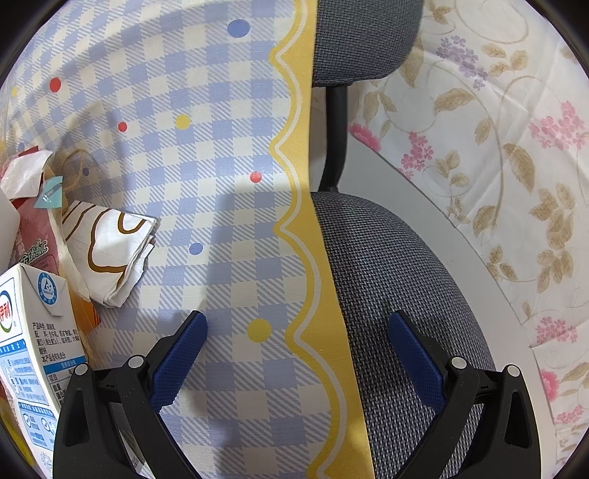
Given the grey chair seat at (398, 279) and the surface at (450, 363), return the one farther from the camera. I think the grey chair seat at (398, 279).
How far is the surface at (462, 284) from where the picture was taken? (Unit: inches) I'd estimate 8.3 inches.
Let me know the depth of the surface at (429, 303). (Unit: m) Estimated at 0.122 meters.
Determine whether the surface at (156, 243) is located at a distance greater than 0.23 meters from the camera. no
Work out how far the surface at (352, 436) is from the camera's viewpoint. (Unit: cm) The camera is 7.9 centimeters from the surface at (352, 436).
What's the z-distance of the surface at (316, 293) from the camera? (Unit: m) Around 0.126 meters.
